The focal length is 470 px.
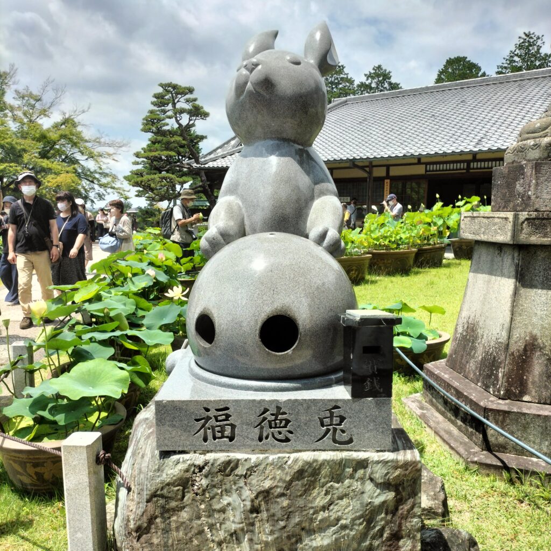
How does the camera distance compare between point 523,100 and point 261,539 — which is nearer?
point 261,539

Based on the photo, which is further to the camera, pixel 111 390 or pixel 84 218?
pixel 84 218

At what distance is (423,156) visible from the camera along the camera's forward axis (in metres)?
13.2

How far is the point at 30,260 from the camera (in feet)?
19.3

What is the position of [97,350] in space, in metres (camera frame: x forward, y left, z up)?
(3.28, 1.25, -0.53)

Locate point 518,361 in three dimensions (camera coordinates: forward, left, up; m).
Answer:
(3.05, -1.59, -0.56)

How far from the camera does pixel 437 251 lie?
1098cm

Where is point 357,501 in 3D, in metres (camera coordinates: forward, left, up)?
(2.03, -0.35, -0.98)

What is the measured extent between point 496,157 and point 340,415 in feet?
43.5

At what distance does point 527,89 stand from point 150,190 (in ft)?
54.6

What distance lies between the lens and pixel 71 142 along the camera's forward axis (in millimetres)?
23047

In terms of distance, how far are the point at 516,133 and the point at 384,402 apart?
12621 mm

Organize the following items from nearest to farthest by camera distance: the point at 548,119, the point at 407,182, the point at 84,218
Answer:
the point at 548,119
the point at 84,218
the point at 407,182

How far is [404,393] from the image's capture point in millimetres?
4230

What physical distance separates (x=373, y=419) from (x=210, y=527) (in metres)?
0.87

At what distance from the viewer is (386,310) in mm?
5109

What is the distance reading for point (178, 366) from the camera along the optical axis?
2.53 meters

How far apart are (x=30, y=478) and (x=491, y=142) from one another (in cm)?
1309

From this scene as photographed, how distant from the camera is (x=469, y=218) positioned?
11.5 ft

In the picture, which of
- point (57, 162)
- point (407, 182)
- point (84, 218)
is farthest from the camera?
point (57, 162)

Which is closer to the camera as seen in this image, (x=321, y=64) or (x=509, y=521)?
(x=509, y=521)

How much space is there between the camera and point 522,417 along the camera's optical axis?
2932mm

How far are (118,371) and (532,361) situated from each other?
2.60 meters
